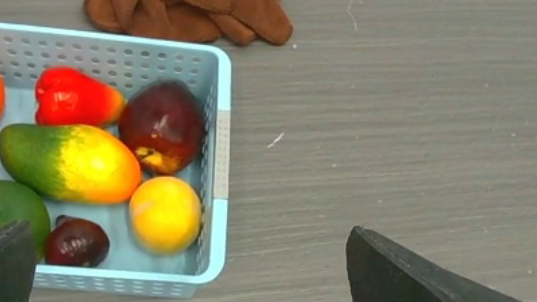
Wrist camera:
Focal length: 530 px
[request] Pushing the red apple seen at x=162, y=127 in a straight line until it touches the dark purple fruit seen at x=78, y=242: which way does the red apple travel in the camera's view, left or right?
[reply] Left
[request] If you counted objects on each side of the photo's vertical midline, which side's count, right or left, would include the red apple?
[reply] Left
